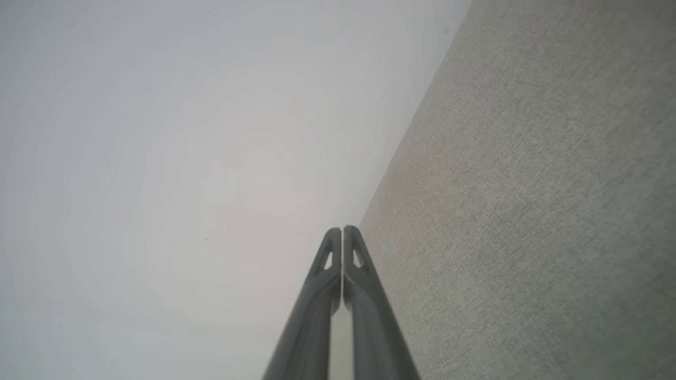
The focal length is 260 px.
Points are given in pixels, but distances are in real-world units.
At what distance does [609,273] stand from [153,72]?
1.921ft

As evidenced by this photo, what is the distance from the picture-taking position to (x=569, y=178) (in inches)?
5.52

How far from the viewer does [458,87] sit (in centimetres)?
28.0

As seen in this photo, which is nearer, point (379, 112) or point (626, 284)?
point (626, 284)

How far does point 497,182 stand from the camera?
0.615 ft

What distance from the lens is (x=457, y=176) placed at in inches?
9.15

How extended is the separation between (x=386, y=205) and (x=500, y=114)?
0.19 meters

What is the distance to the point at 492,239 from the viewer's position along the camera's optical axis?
178 millimetres

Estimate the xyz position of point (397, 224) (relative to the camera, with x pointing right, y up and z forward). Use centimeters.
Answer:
(7.4, -4.3, 31.6)

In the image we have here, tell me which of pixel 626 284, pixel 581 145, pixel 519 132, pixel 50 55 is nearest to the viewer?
pixel 626 284

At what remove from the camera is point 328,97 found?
1.757 feet

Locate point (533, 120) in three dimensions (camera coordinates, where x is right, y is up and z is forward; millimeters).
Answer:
(133, 46, 173)

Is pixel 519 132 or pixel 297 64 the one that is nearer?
pixel 519 132

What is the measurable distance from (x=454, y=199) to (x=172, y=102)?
48.7 centimetres

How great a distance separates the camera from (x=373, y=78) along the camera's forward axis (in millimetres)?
528

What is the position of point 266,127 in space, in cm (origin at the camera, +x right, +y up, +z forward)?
(-14.2, 12.3, 52.9)

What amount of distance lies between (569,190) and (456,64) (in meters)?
0.22

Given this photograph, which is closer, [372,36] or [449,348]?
[449,348]

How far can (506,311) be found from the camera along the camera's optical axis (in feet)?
0.51

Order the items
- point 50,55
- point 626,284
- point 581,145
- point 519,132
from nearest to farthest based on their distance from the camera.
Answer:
point 626,284, point 581,145, point 519,132, point 50,55

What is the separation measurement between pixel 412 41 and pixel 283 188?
39.9cm

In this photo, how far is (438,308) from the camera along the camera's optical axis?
210 mm

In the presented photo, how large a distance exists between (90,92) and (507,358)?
0.65 metres
